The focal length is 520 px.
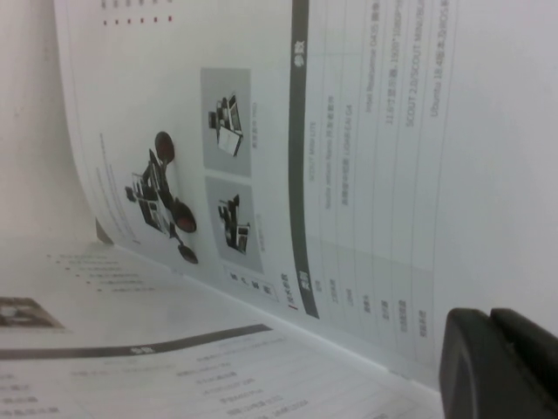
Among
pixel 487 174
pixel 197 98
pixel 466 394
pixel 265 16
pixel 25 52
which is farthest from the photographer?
pixel 25 52

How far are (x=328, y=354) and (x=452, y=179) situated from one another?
0.103 meters

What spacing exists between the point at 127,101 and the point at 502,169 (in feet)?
0.629

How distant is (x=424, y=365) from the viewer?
0.202m

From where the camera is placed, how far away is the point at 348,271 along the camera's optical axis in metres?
0.205

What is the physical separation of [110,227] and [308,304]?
16.4 cm

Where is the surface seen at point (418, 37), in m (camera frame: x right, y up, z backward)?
(0.043, 0.054, -0.162)

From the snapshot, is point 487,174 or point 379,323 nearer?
point 487,174

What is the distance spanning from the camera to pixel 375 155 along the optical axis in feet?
0.591

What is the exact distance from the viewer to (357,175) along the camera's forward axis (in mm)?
187

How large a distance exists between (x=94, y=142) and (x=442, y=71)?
8.39 inches

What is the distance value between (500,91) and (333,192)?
0.224 ft

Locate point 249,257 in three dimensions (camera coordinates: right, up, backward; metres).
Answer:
(-0.014, -0.021, -0.244)

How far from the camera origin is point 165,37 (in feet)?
0.796

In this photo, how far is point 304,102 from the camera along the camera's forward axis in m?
0.195

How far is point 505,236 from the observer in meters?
0.159

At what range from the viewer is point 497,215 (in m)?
0.159

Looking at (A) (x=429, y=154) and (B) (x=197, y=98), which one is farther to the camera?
(B) (x=197, y=98)

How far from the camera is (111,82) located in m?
0.279

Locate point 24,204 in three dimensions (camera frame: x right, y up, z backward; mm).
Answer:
(-166, 4, -343)

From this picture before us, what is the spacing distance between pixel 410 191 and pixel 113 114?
178 mm

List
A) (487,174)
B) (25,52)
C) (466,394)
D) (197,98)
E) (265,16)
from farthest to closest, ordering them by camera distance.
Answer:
(25,52) → (197,98) → (265,16) → (487,174) → (466,394)

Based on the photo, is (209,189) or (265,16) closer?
(265,16)
